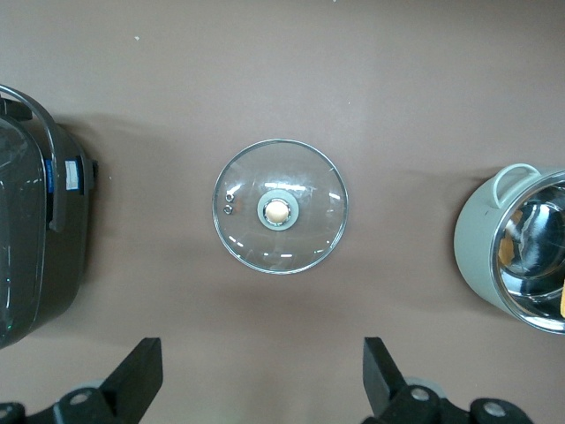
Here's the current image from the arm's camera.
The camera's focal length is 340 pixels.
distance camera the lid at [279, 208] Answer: 553 millimetres.
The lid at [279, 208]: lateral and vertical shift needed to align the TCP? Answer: Right by 0 millimetres, up by 41 millimetres.
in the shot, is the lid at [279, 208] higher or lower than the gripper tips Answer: Higher.
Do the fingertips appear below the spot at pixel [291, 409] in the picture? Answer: No.
